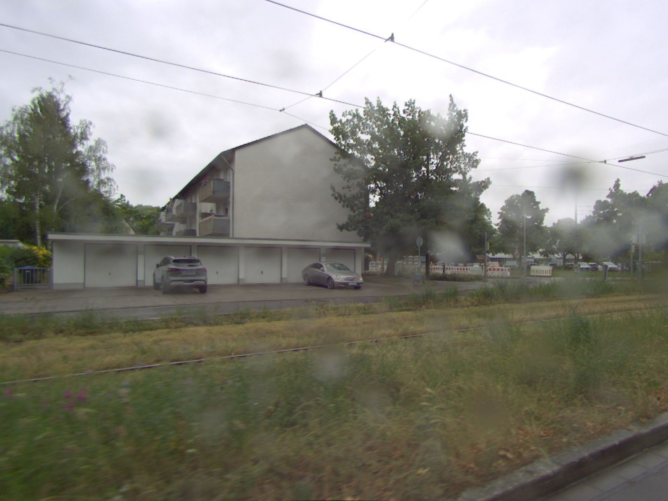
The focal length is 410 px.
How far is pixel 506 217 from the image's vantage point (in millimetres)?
44899

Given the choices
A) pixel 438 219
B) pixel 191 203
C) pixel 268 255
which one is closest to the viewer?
pixel 268 255

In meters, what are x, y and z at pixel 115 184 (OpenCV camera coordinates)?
(-19.81, -5.74, 37.53)

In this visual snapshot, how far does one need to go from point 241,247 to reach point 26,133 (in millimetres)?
23200

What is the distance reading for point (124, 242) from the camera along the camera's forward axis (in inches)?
845

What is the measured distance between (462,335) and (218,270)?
18.3 m

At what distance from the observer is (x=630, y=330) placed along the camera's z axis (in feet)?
22.1

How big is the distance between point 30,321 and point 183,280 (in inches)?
348

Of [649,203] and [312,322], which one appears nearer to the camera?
[312,322]

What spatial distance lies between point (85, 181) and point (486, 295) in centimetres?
3551

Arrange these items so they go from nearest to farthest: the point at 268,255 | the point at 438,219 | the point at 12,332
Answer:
the point at 12,332
the point at 268,255
the point at 438,219

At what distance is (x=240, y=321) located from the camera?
396 inches

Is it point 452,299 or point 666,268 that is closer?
point 452,299

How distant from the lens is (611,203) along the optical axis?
43.6 metres

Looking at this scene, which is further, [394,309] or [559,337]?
[394,309]

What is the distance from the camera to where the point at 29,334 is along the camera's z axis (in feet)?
26.8

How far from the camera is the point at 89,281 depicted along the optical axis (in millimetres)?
20715

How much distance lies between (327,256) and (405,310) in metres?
15.7

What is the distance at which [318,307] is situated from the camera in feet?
38.5

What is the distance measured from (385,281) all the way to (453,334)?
708 inches

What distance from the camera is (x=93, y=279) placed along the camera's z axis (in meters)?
20.8

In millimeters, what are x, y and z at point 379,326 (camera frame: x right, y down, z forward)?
(1050, 1662, 9375)

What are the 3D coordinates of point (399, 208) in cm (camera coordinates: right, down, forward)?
(436, -266, 2746)
